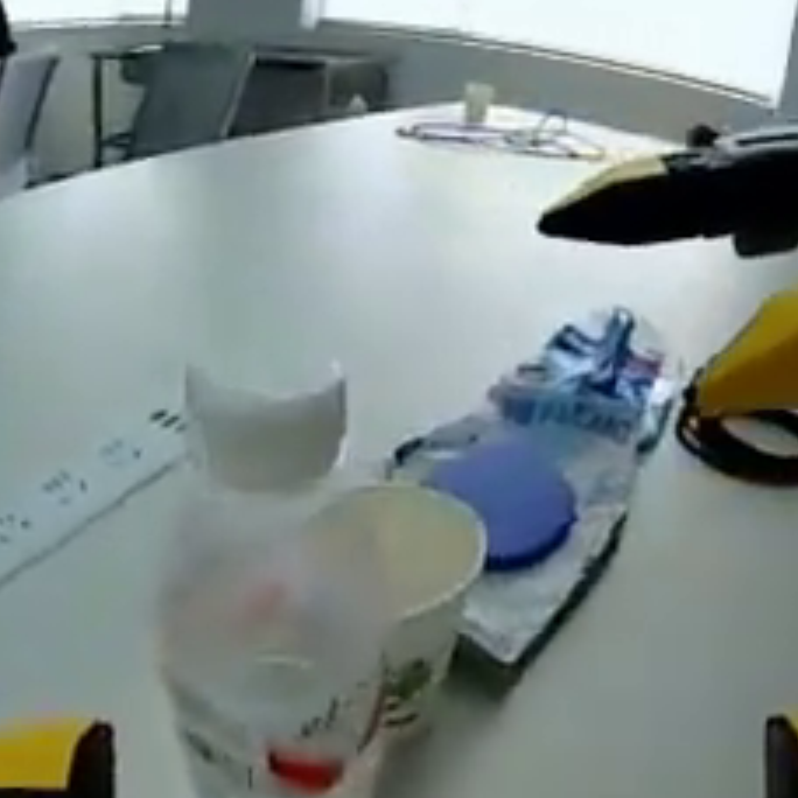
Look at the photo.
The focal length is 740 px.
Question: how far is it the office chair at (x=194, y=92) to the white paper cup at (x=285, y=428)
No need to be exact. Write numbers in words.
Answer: one hundred thirty-nine centimetres

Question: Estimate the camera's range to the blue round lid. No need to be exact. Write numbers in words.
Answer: thirty-nine centimetres

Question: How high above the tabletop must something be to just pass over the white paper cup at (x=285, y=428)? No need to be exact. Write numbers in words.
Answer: eighteen centimetres

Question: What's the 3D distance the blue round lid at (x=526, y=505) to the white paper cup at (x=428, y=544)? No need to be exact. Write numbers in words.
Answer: fourteen centimetres

